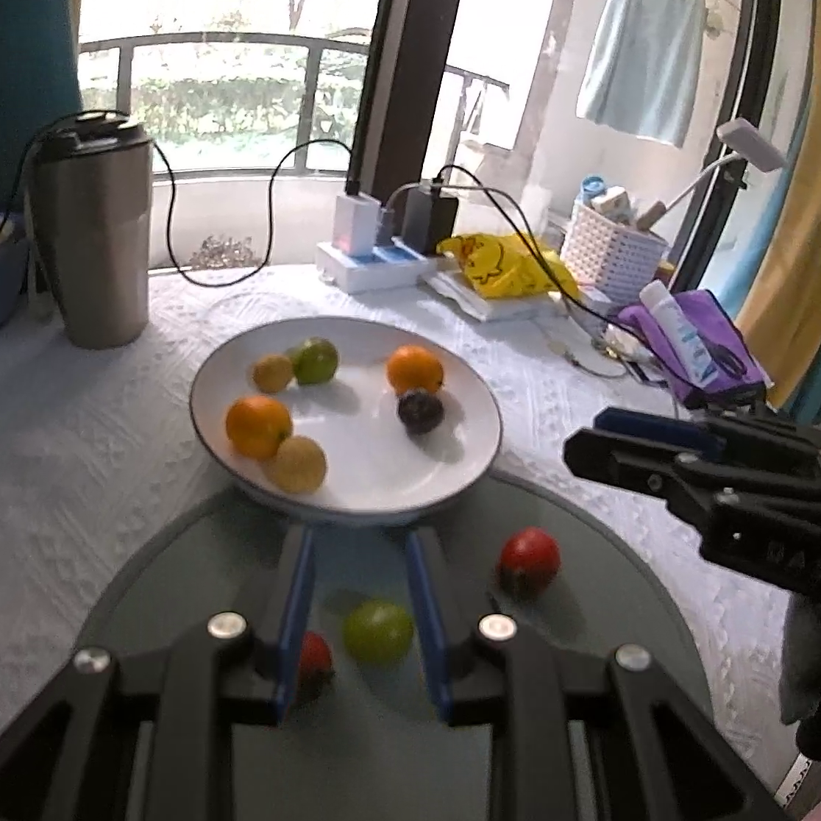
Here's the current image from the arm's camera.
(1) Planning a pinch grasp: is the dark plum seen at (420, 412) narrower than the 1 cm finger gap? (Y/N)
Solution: N
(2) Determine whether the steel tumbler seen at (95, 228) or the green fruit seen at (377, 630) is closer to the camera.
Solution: the green fruit
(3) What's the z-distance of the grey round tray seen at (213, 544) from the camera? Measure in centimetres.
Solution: 20.2 cm
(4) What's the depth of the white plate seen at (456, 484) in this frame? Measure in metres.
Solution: 0.220 m
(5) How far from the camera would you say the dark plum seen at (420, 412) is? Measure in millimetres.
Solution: 255 mm
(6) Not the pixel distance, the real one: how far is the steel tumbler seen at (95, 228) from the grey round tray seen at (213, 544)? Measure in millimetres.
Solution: 215 mm
